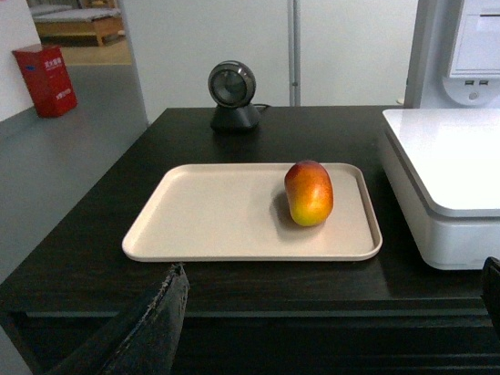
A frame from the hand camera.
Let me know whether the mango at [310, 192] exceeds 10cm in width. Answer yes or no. no
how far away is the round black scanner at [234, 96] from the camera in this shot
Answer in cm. about 71.9cm
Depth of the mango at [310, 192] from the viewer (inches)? about 17.4in
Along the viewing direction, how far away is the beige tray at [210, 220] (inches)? about 18.9in
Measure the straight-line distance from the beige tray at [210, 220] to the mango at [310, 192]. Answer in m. about 0.139m
